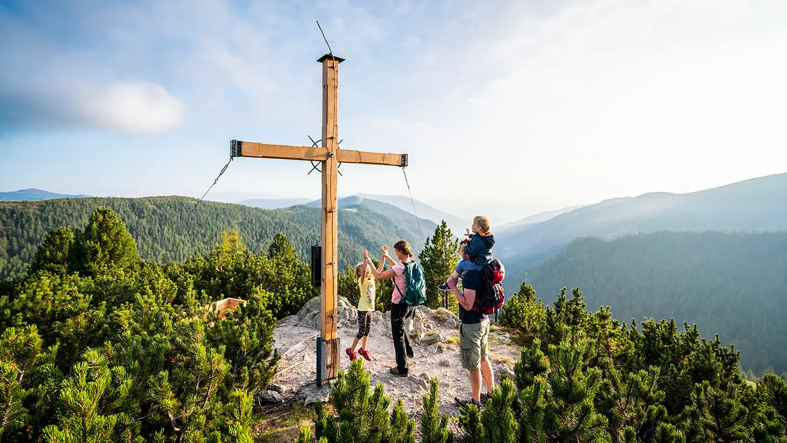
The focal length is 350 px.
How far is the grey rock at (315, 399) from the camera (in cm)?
475.4
